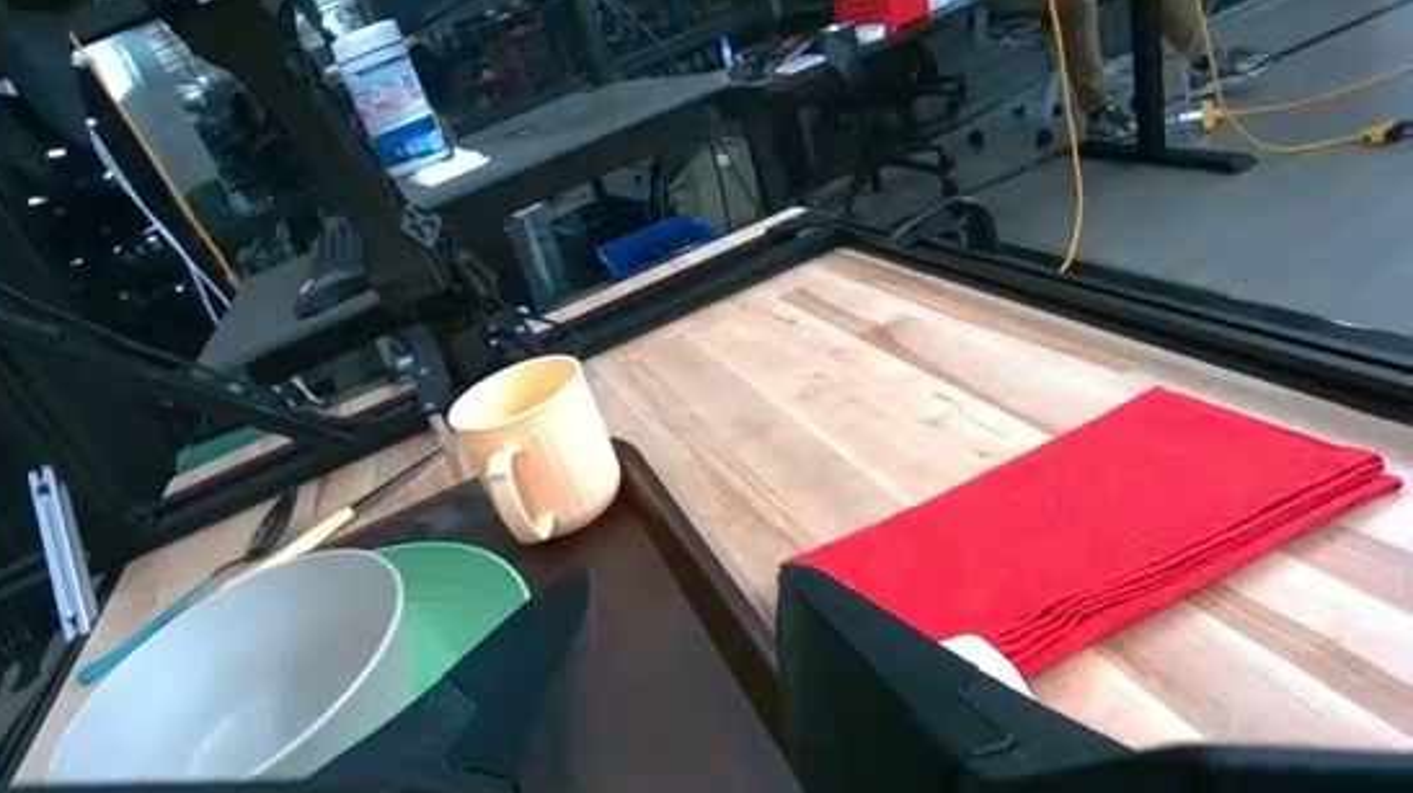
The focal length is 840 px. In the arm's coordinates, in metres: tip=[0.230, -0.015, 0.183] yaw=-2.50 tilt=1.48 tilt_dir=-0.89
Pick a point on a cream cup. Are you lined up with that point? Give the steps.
Cream cup: pixel (533, 453)
Where the gripper would land if lowered straight down: below the image
Offset right in the image ≈ -0.100 m
Offset up in the image ≈ 0.341 m
Image right, in the arm's axes = (cos(yaw), sin(yaw)) = (cos(-2.50), sin(-2.50)) = (-0.801, -0.598)
Image up, in the arm's axes = (-sin(yaw), cos(yaw)) = (0.598, -0.801)
Move = offset right * image right + offset up * image up = -0.100 * (-0.801, -0.598) + 0.341 * (0.598, -0.801) = (0.284, -0.213) m
Target = tip + move = (0.230, -0.015) + (0.284, -0.213) = (0.514, -0.228) m
Distance to move = sqrt(0.284^2 + (-0.213)^2) = 0.355 m
Lined up (within 0.02 m)? 0.355 >= 0.02, so no
